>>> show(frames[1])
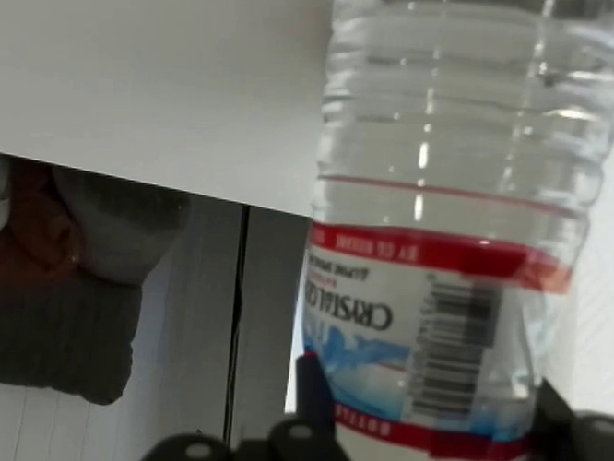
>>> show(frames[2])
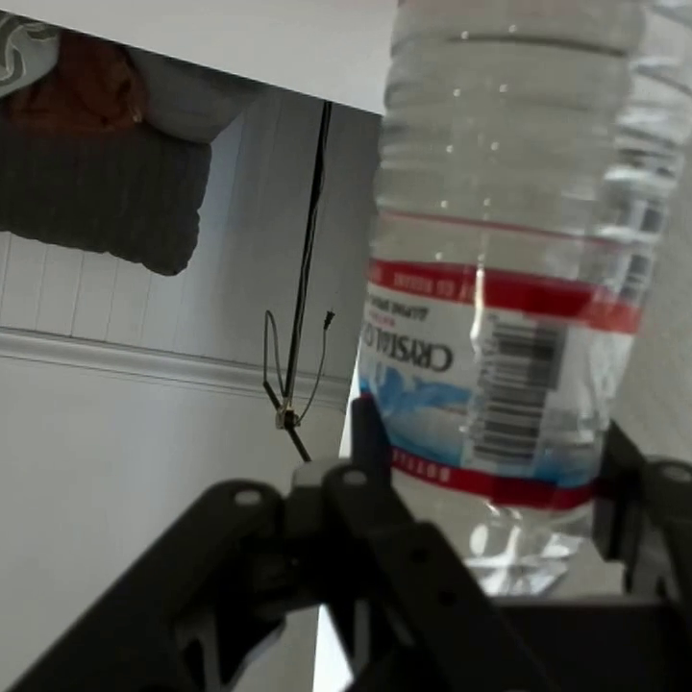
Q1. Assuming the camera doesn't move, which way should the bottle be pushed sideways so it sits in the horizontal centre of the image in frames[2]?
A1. Left

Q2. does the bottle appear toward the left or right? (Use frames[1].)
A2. Right

